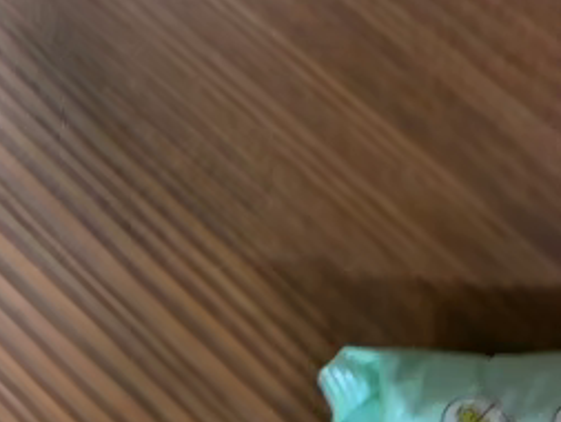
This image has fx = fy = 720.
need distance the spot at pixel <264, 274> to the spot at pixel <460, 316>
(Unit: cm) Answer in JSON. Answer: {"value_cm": 4.5}
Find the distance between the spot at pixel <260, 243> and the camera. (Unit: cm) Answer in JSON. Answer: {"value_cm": 18.0}
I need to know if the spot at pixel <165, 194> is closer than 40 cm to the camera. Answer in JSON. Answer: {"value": true}
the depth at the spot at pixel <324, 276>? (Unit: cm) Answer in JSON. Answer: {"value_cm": 17.9}
